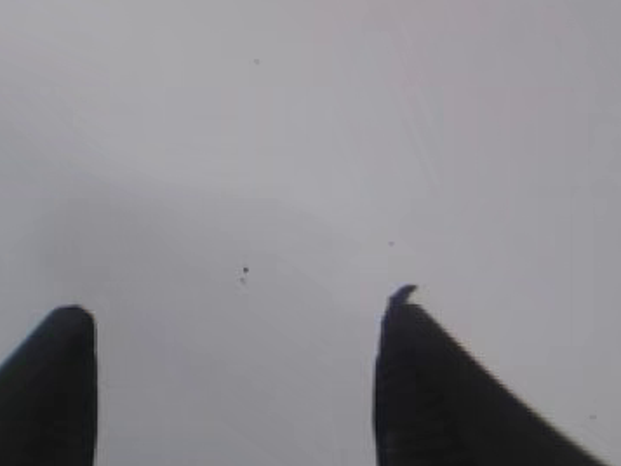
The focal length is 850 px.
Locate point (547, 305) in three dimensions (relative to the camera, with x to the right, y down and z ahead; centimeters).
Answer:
(8.2, 2.4, 31.6)

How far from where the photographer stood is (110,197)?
10.13 inches

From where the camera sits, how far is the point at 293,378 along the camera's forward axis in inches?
11.36

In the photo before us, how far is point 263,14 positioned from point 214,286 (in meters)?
0.087

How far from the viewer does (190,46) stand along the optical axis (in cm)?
25.7

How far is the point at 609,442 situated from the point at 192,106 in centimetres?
19.7

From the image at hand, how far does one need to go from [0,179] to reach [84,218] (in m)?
0.027

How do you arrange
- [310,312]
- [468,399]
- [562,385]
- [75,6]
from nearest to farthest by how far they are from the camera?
[468,399], [75,6], [310,312], [562,385]

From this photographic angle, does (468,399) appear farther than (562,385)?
No

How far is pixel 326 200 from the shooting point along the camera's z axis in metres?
0.281

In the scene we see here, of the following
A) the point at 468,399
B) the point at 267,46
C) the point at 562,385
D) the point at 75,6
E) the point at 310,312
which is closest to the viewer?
the point at 468,399

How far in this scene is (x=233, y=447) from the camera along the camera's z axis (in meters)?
0.286

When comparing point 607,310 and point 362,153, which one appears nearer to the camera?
point 362,153

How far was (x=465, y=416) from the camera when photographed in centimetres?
9.2

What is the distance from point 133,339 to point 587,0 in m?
0.190

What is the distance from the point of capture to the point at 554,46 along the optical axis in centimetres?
29.8

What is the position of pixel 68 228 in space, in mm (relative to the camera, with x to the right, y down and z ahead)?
(-73, -1, 255)

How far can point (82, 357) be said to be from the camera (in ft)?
0.347

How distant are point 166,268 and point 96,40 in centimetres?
7.4

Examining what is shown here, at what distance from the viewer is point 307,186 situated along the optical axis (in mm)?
278

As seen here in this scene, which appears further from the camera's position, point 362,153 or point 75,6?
point 362,153

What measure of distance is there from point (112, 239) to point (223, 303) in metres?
0.042

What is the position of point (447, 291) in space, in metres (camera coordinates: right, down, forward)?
(0.046, 0.019, 0.302)
